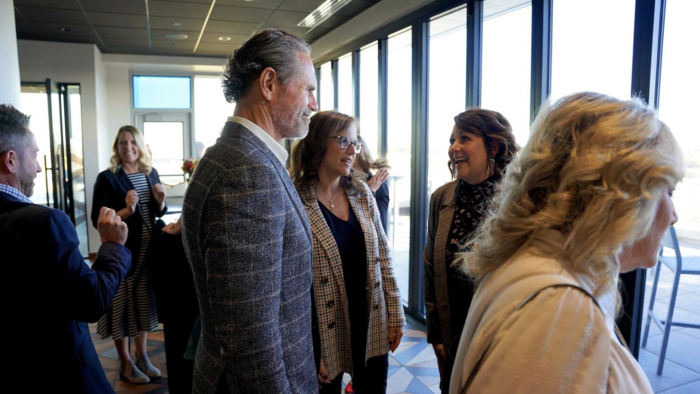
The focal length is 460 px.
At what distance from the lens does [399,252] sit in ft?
16.6

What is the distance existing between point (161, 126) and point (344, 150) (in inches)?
299

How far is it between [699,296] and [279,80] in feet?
6.91

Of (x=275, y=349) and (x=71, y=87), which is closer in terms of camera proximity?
(x=275, y=349)

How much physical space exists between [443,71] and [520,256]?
11.2ft

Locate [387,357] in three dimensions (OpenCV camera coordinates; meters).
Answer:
(0.16, 0.69, 1.99)

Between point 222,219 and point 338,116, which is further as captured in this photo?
point 338,116

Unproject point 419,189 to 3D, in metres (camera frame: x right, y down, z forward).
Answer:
(0.64, -0.07, 4.23)

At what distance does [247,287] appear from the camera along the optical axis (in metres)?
1.03

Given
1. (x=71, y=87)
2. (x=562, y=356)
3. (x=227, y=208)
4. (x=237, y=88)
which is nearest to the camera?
(x=562, y=356)

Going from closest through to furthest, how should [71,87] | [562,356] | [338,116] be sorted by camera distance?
1. [562,356]
2. [338,116]
3. [71,87]

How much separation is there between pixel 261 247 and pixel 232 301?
13cm

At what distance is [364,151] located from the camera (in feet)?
9.62

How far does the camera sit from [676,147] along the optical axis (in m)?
0.80

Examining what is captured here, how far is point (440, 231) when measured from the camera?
2000 millimetres

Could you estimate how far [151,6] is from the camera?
16.3 ft

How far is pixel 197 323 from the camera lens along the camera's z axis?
4.77 ft

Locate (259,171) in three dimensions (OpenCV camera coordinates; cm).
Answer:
(-21, -6, 107)

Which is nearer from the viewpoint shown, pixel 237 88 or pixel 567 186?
pixel 567 186

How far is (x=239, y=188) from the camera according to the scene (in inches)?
40.9

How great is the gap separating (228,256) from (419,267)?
11.4ft

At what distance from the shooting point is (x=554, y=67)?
2801 millimetres

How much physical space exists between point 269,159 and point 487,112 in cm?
122
